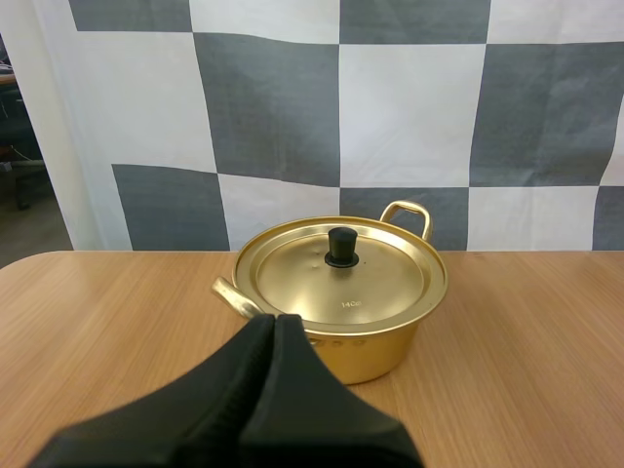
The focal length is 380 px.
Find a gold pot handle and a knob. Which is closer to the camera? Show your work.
Gold pot handle: at (406, 205), depth ≈ 36.5 cm
Knob: at (341, 255), depth ≈ 29.7 cm
Depths: 29.7 < 36.5
Closer: knob
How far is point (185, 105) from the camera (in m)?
0.443
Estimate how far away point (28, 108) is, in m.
0.449
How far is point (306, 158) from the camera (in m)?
0.443
